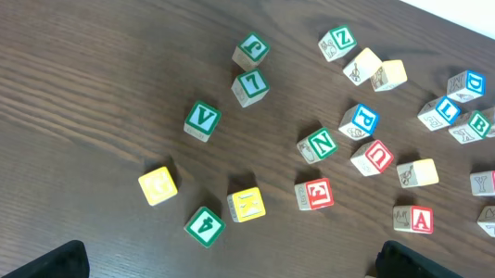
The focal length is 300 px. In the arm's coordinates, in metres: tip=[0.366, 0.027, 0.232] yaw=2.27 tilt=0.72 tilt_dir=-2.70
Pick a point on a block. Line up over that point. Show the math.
Block: pixel (204, 226)
Where the gripper would land: (180, 234)
Error right in the image ≈ 0.021 m
Error up in the image ≈ 0.008 m
Image right, in the arm's axes = (cos(yaw), sin(yaw)) = (cos(2.27), sin(2.27)) = (-0.644, 0.765)
Image up, in the arm's axes = (-sin(yaw), cos(yaw)) = (-0.765, -0.644)
Move = error right × image right + error up × image up = 0.021 × (-0.644, 0.765) + 0.008 × (-0.765, -0.644) = (-0.020, 0.011) m
Goal = tip + move = (0.366, 0.027) + (-0.020, 0.011) = (0.346, 0.038) m
Distance to move = √((-0.020)² + 0.011²) = 0.023 m
Already lined up (within 0.02 m)? 0.023 ≥ 0.02, so no
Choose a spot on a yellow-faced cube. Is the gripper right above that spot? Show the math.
Yellow-faced cube: pixel (157, 183)
Where the gripper would land: (180, 234)
Error right in the image ≈ -0.027 m
Error up in the image ≈ 0.050 m
Image right, in the arm's axes = (cos(yaw), sin(yaw)) = (cos(2.27), sin(2.27)) = (-0.644, 0.765)
Image up, in the arm's axes = (-sin(yaw), cos(yaw)) = (-0.765, -0.644)
Move = error right × image right + error up × image up = -0.027 × (-0.644, 0.765) + 0.050 × (-0.765, -0.644) = (-0.021, -0.053) m
Goal = tip + move = (0.366, 0.027) + (-0.021, -0.053) = (0.345, -0.026) m
Distance to move = √((-0.021)² + (-0.053)²) = 0.057 m
Lined up (within 0.02 m)? 0.057 ≥ 0.02, so no
